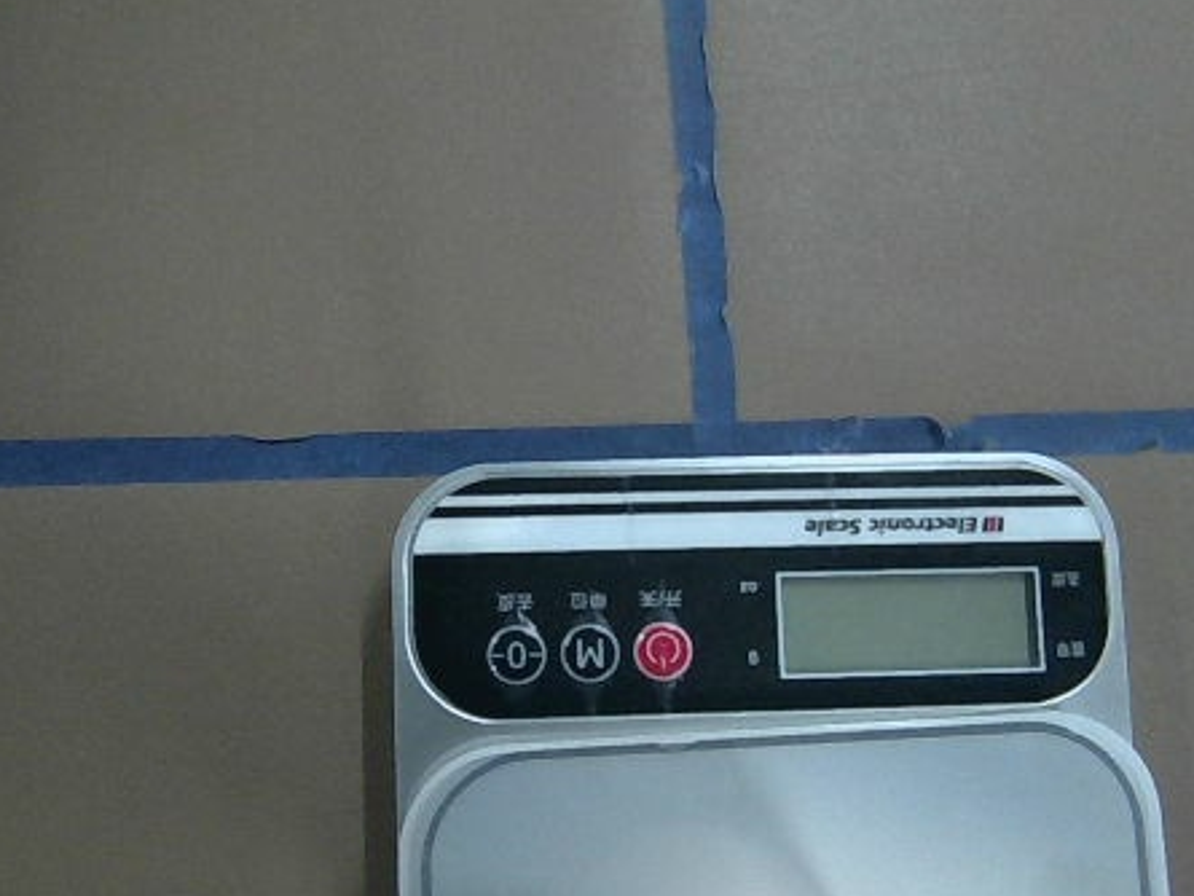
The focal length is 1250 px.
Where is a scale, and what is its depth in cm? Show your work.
Position in the image: (715, 693)
Endpoints: (401, 848), (1160, 825)
Span in the image = √((1160 - 401)² + (848 - 825)²) = 759 px
True span ≈ 14.3 cm
Distance = focal length · true span / span in the image = 1250 · 14.3 / 759 = 23.6 cm
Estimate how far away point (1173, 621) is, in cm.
27.6
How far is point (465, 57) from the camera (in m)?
0.278
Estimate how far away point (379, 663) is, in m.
0.264
